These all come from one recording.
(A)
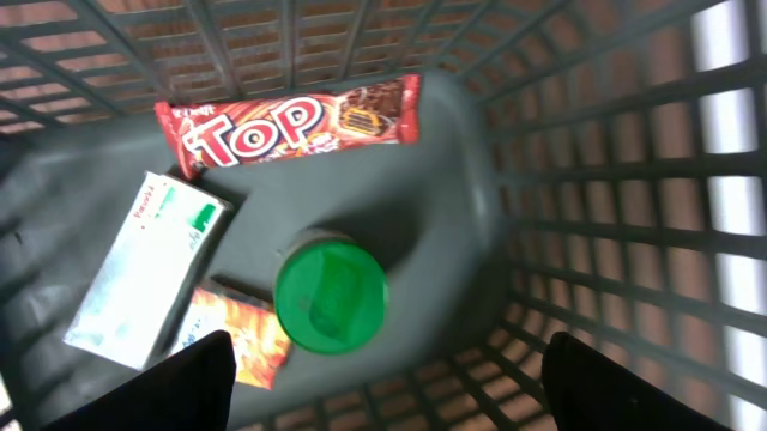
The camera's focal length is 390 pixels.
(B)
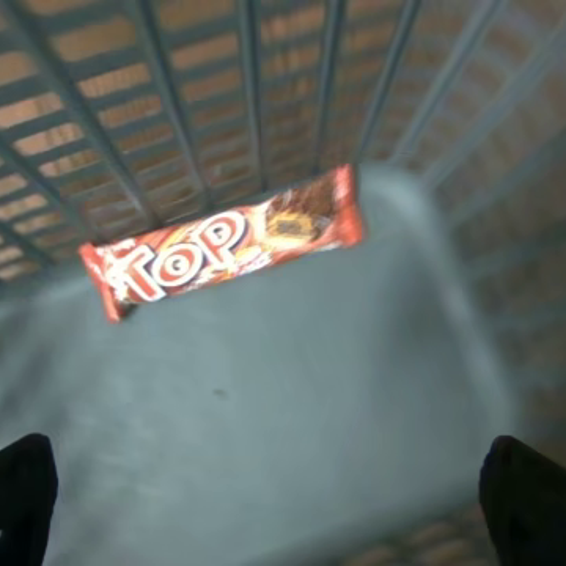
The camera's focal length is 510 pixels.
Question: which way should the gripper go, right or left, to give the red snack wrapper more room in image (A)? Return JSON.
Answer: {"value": "right"}

